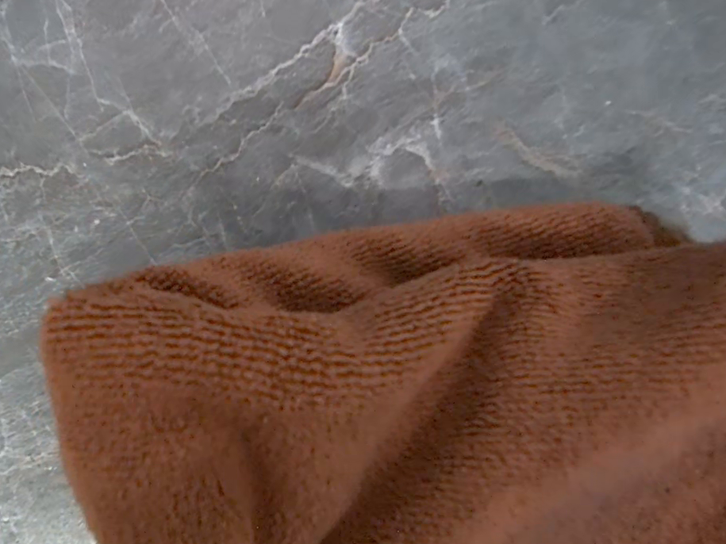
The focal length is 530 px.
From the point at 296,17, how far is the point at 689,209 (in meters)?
0.106

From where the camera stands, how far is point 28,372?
0.398 feet

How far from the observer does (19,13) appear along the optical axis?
125 millimetres

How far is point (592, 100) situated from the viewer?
0.513ft

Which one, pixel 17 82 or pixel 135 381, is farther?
pixel 17 82

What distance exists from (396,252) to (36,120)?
96 millimetres

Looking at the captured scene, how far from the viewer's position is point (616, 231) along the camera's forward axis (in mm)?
145

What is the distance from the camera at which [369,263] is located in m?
0.127

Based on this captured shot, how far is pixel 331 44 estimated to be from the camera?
0.143 metres

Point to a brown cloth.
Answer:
(480, 435)

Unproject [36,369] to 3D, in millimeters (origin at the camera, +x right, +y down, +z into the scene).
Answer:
(-84, 23, 122)

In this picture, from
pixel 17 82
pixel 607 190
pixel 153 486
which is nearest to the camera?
pixel 153 486

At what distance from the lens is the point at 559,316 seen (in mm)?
128

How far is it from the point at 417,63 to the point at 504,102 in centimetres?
2.3

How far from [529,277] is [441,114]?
0.150ft

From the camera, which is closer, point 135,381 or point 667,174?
point 135,381

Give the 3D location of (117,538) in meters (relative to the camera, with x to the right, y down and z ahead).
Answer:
(-0.035, 0.036, 0.068)

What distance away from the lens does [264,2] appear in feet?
0.458
